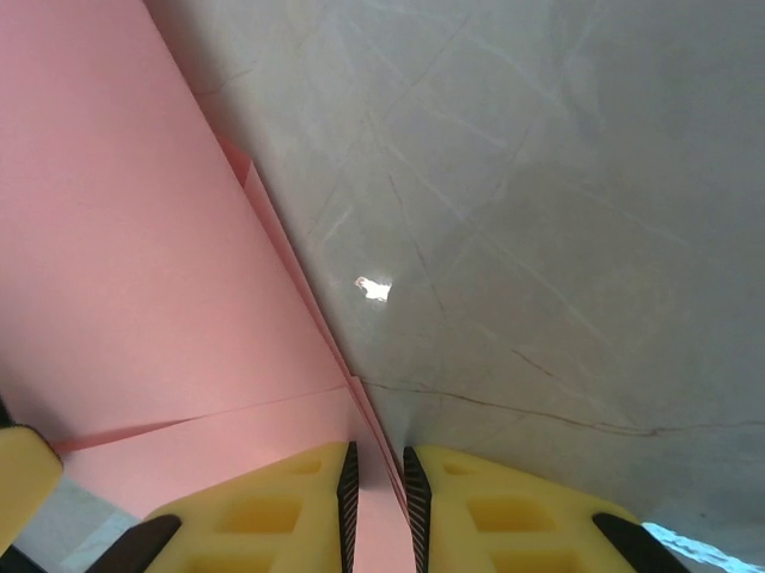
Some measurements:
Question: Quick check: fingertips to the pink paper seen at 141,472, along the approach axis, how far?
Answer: Approximately 0.024 m.

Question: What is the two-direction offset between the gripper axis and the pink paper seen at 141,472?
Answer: 0.066 m to the left, 0.029 m down.

